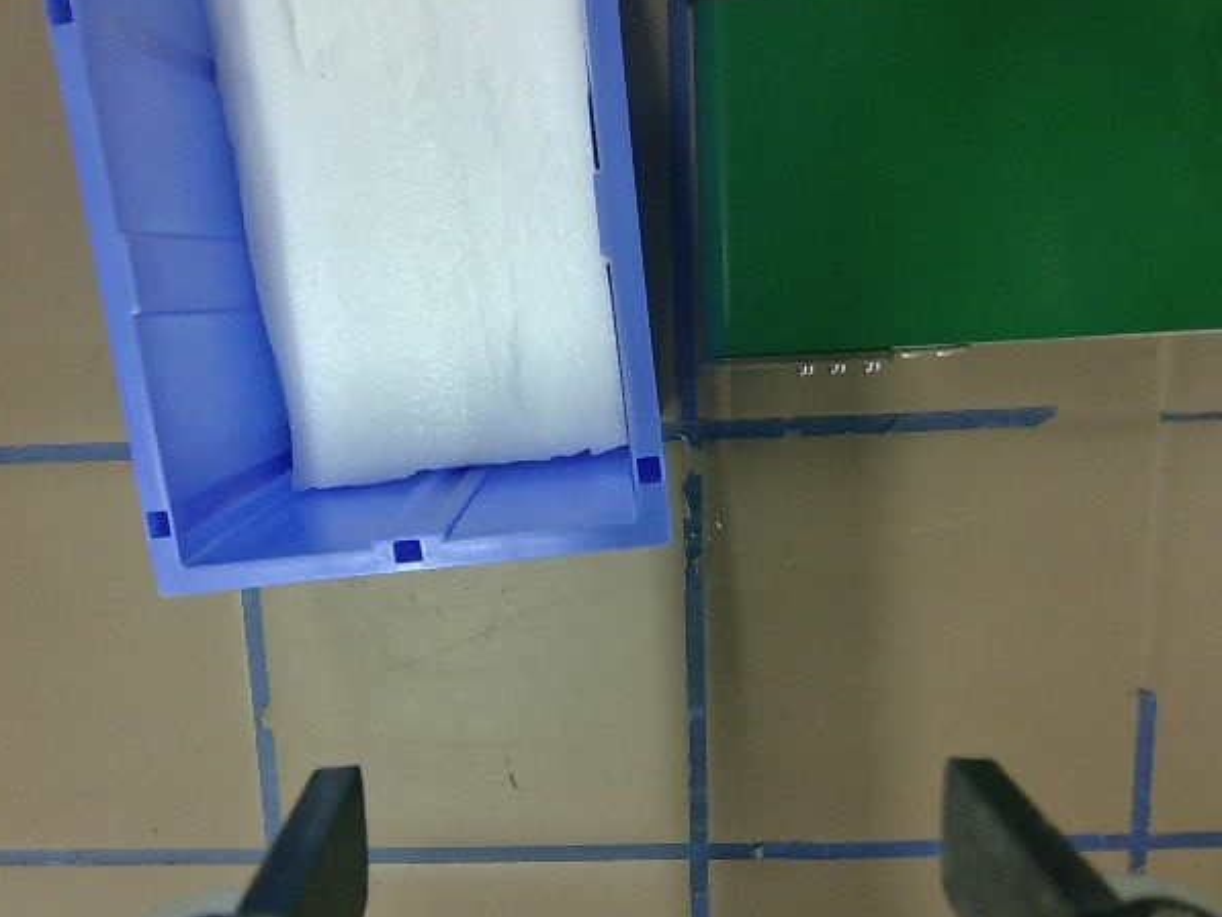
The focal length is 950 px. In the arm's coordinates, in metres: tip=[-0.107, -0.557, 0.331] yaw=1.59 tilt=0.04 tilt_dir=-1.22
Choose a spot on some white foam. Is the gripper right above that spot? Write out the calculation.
White foam: pixel (406, 89)
Spot straight below the gripper: (628, 531)
Gap right in the picture ≈ -0.097 m
Gap up in the picture ≈ 0.188 m
Picture right, in the arm's axes = (cos(yaw), sin(yaw)) = (cos(1.59), sin(1.59)) = (-0.019, 1.000)
Picture up, in the arm's axes = (-sin(yaw), cos(yaw)) = (-1.000, -0.019)
Move = gap right * picture right + gap up * picture up = -0.097 * (-0.019, 1.000) + 0.188 * (-1.000, -0.019) = (-0.186, -0.101) m
Target = tip + move = (-0.107, -0.557) + (-0.186, -0.101) = (-0.293, -0.658) m
Distance to move = sqrt((-0.186)^2 + (-0.101)^2) = 0.212 m
Lined up (within 0.02 m)? 0.212 >= 0.02, so no
